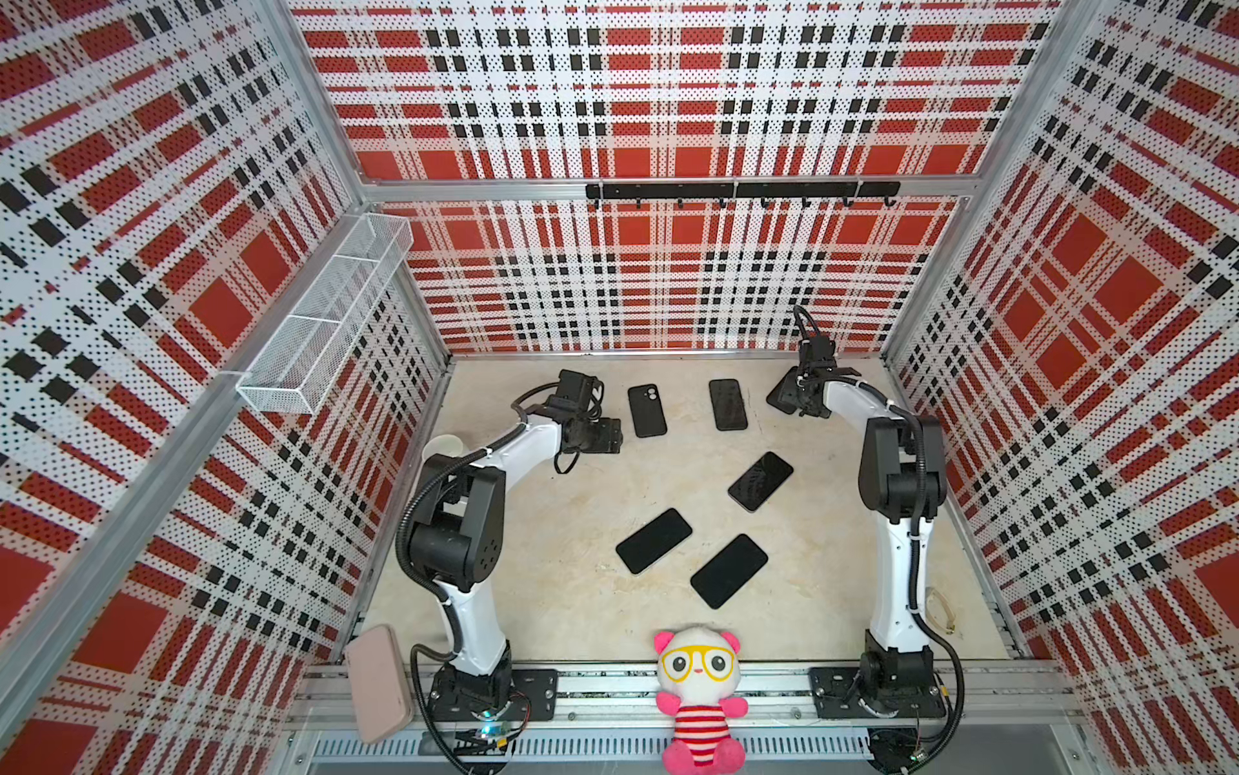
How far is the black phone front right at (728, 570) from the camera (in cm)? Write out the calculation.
Real size ≈ 14.2 cm
Edges: (701, 597), (754, 544)
Size in pixels = √((754 - 701)² + (597 - 544)²) = 75 px
Focal length ≈ 470 px
Distance from the camera = focal length × real size / size in pixels = 470 × 14.2 / 75 = 89.0 cm
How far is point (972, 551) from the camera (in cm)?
94.6
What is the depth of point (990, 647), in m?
0.80
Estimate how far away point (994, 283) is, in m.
0.91
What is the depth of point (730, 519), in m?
0.95
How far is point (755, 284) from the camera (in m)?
1.14
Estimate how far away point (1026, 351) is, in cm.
83.1
